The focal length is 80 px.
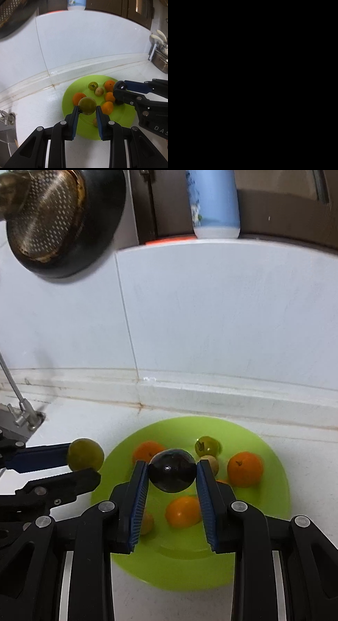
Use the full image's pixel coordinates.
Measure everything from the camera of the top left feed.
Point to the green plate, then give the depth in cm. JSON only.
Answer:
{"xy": [120, 120], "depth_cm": 17.9}

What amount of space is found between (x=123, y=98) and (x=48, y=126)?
0.20 metres

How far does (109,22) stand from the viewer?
0.21 m

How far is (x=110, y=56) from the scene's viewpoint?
327mm

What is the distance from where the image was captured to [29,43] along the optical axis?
0.535ft

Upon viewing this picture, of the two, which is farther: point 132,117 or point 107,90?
point 107,90

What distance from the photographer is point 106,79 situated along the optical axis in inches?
10.99

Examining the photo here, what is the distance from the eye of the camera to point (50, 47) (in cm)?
20.4

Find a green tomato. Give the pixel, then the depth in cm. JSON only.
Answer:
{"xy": [87, 106], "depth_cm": 10.6}

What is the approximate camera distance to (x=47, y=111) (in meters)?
0.21

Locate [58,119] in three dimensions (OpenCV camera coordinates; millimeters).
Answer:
(-71, 96, 197)

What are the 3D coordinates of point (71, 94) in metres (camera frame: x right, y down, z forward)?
(-0.039, 0.031, 0.235)

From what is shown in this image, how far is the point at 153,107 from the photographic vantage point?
0.06 m

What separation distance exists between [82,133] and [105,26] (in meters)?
0.33

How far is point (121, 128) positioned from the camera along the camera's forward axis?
6.2 cm

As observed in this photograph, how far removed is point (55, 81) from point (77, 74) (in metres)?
0.09

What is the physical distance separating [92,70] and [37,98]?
24.0 centimetres

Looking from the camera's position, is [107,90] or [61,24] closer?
[61,24]
